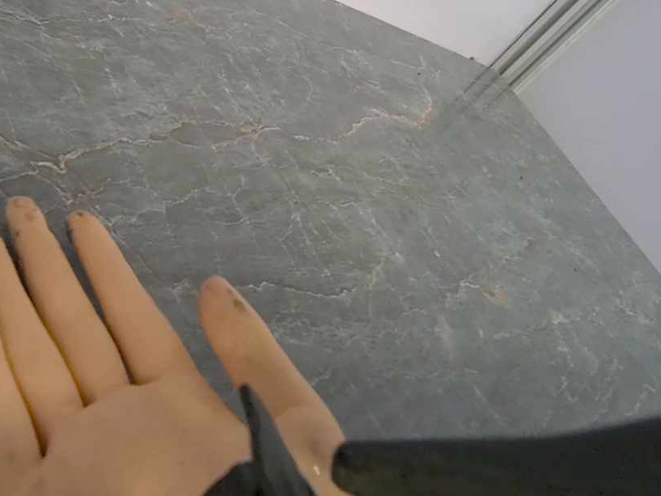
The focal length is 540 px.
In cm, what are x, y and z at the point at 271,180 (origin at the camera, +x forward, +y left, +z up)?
(29.0, 3.2, 3.3)

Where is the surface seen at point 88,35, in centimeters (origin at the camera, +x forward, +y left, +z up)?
(26.0, 12.4, 10.5)

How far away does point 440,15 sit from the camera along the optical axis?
64.8 cm

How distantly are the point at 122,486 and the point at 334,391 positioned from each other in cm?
12.0

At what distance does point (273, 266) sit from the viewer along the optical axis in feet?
0.83

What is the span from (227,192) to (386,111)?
0.702 feet

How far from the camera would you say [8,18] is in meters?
0.23

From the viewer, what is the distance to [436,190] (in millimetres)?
414

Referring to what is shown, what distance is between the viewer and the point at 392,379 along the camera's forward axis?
26.3 centimetres

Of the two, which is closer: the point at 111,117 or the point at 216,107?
the point at 111,117

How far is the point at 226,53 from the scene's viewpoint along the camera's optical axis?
0.34 meters

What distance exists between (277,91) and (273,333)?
0.18 m

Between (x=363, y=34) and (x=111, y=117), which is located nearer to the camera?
(x=111, y=117)

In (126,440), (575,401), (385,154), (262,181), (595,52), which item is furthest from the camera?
(595,52)

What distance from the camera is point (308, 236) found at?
0.28m

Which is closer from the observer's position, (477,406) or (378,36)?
(477,406)

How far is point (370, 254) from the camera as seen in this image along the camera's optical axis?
0.31 metres

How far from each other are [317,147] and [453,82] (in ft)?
0.98

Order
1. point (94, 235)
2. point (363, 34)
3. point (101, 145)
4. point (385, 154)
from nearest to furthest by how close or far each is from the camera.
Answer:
point (94, 235) < point (101, 145) < point (385, 154) < point (363, 34)

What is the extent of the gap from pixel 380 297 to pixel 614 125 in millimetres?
496

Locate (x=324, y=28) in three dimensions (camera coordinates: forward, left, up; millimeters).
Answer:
(470, 9, 173)

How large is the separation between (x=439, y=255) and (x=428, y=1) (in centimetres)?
36.3

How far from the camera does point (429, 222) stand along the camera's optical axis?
1.239 ft
